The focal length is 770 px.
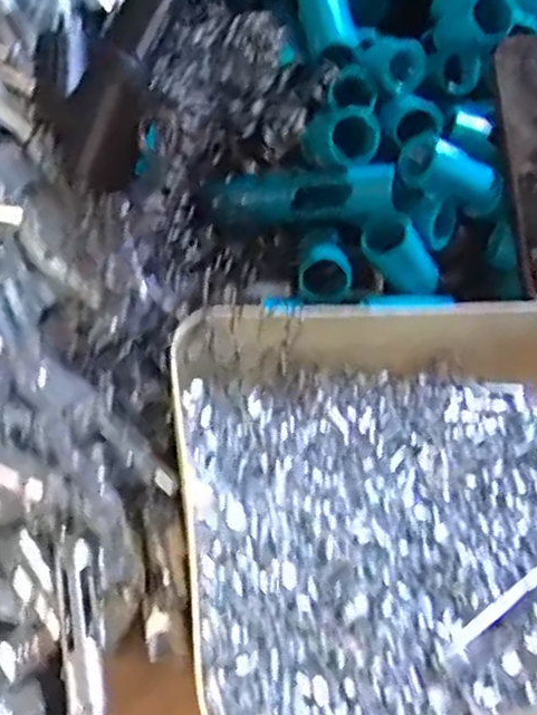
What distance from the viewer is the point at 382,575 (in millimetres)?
352

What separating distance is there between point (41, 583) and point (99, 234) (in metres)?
0.19

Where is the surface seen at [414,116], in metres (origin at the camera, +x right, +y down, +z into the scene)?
(0.087, -0.142, 0.461)

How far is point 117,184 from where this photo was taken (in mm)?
424

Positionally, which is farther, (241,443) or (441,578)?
(241,443)

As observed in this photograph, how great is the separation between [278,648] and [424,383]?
0.655 feet

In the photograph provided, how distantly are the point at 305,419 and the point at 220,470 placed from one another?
6.2 cm

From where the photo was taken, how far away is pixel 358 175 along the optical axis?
0.45 meters

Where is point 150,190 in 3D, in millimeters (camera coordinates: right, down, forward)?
(-64, -90, 421)

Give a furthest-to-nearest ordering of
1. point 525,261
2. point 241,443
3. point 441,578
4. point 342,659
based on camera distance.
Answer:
point 525,261
point 241,443
point 441,578
point 342,659

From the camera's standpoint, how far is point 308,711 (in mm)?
312

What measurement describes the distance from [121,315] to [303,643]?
0.20 meters

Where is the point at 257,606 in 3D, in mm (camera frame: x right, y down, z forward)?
(-5, 111, 336)

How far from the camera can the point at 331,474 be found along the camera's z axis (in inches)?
15.79

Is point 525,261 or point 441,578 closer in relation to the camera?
point 441,578

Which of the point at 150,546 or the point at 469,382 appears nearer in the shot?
the point at 150,546

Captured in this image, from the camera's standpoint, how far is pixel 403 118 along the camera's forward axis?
1.518 ft

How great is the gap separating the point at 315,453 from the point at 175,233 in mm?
144

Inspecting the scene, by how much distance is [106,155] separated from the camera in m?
0.42

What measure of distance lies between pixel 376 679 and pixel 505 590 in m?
0.08

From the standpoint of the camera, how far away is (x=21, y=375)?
38.5cm

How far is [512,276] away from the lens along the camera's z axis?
478mm

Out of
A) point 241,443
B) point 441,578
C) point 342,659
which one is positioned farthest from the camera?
point 241,443
